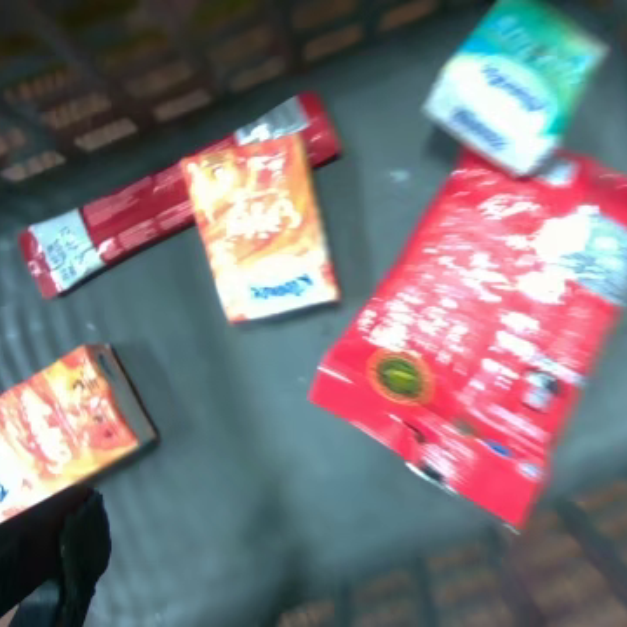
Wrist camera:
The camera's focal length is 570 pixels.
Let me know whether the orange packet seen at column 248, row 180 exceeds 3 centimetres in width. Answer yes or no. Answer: yes
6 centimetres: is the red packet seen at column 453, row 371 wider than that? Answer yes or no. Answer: yes
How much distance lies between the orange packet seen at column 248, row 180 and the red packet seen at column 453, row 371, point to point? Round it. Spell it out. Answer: twelve centimetres
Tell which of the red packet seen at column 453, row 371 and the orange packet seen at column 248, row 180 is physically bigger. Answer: the red packet
